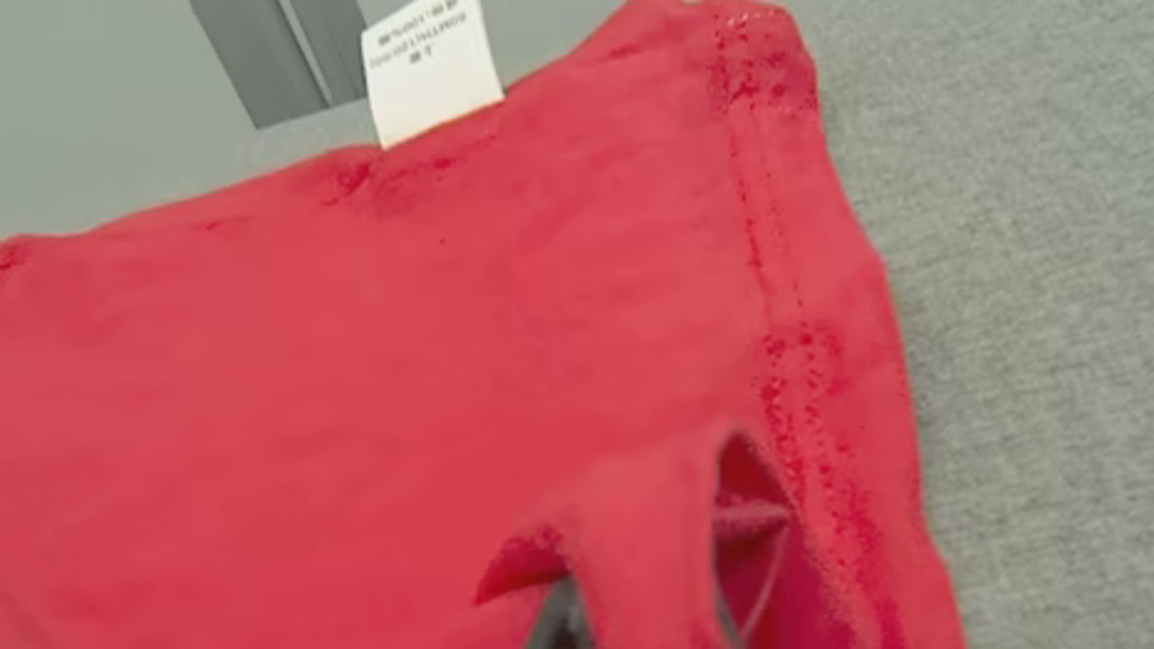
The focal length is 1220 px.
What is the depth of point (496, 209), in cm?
21.5
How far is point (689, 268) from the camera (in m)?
0.187
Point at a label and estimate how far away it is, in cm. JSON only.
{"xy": [427, 48], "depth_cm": 23.7}
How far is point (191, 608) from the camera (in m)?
0.165
